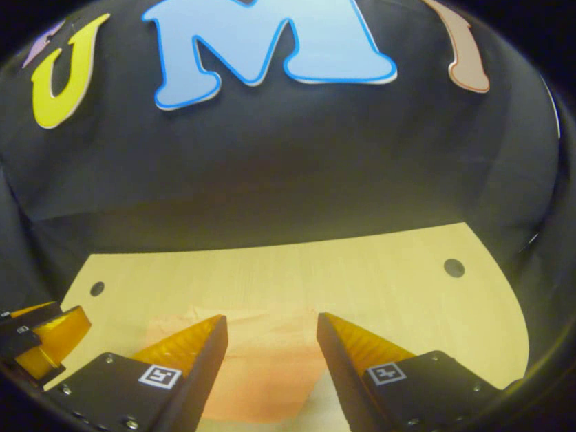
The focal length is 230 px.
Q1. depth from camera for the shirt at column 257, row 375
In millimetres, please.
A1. 259 millimetres.

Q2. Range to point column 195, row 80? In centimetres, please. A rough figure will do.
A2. 26 centimetres.

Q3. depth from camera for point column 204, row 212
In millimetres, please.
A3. 424 millimetres.

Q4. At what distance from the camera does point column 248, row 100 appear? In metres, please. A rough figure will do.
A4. 0.28 metres.

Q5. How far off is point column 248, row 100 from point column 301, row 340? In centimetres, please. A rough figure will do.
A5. 44 centimetres.

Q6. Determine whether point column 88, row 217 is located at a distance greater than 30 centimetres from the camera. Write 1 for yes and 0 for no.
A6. 1

